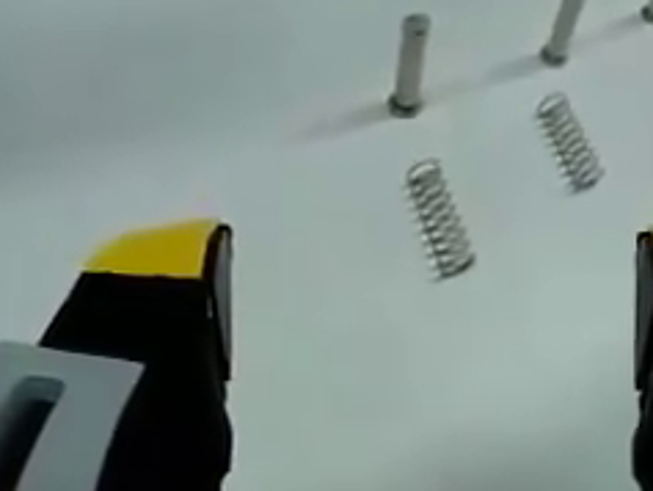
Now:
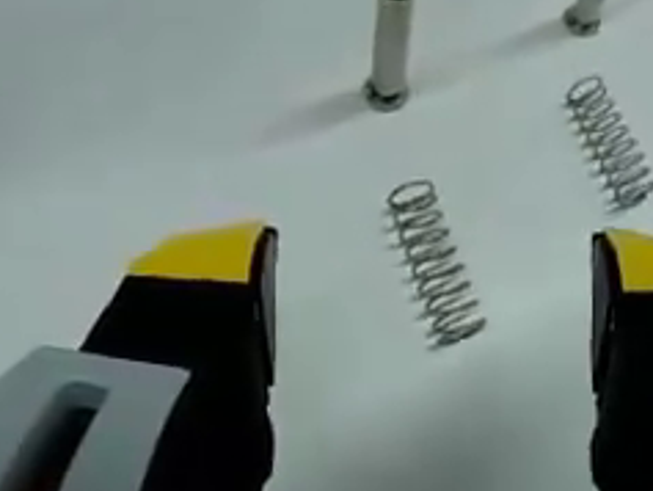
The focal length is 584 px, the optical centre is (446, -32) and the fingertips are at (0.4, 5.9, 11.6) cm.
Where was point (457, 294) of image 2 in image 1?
[456, 239]
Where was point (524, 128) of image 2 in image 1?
[507, 131]
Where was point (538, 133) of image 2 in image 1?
[517, 135]
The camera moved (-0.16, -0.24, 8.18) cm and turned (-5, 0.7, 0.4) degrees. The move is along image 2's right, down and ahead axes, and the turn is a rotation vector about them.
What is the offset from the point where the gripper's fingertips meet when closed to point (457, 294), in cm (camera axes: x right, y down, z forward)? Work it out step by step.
In image 1: (456, 239)
Lens distortion: noticeable, but triangulation still works here
Corrected for the turn = (456, 239) rotated by (5, -0.7, -0.4) degrees = (450, 179)
Parallax in y = 179 − 294 = -115 px
Pixels from centre = 179 − (-32) = 211 px
Depth = (focal length × move down − pixels from centre × move ahead) / parallax = (584 × (-0.24) − 211 × 8.18) / (-115) = (-140.16 − 1725.98) / (-115) = -1866.14 / (-115) = 16.2 cm
Right of the camera ≈ 0.4 cm
Down from the camera ≈ 10.1 cm
Offset = (right, down, depth) − fingertips = (0.4, 10.1, 16.2) − (0.4, 5.9, 11.6) = (0.0, 4.2, 4.6) cm
Would the fingertips close on that exact spot? no
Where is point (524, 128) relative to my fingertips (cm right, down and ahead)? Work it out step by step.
In image 1: (507, 131)
Lens distortion: small
Corrected for the turn = (507, 131) rotated by (5, -0.7, -0.4) degrees = (500, 77)
Parallax in y = 77 − 128 = -51 px
Pixels from centre = 77 − (-32) = 109 px
Depth = (focal length × move down − pixels from centre × move ahead) / parallax = (584 × (-0.24) − 109 × 8.18) / (-51) = (-140.16 − 891.62) / (-51) = -1031.78 / (-51) = 20.2 cm
Right of the camera ≈ 2.8 cm
Down from the camera ≈ 5.7 cm
Offset = (right, down, depth) − fingertips = (2.8, 5.7, 20.2) − (0.4, 5.9, 11.6) = (2.4, -0.2, 8.6) cm
Would the fingertips close on that exact spot? no
